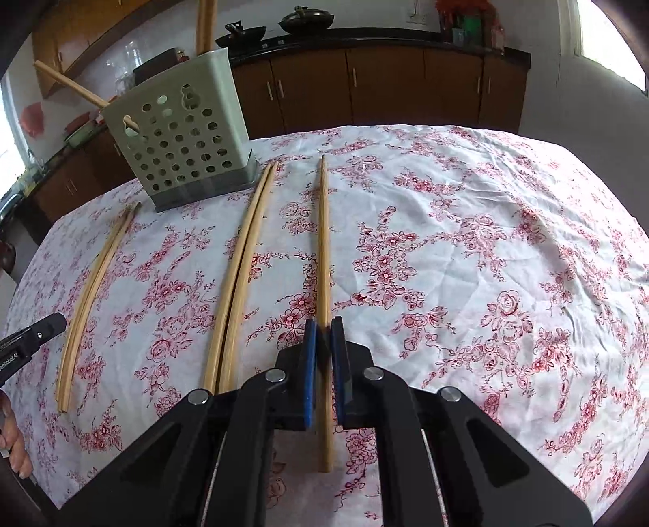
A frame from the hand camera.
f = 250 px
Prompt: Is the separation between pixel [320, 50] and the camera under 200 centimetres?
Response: Yes

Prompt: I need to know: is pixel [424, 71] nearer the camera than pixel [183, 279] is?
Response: No

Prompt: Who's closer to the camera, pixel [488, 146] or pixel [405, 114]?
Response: Pixel [488, 146]

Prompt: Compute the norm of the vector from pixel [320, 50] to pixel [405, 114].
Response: Approx. 58.4 centimetres

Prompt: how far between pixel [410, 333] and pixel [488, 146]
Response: Approx. 30.5 centimetres

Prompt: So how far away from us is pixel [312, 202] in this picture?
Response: Approx. 20.8 centimetres

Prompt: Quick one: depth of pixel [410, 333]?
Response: Approx. 12.3 centimetres

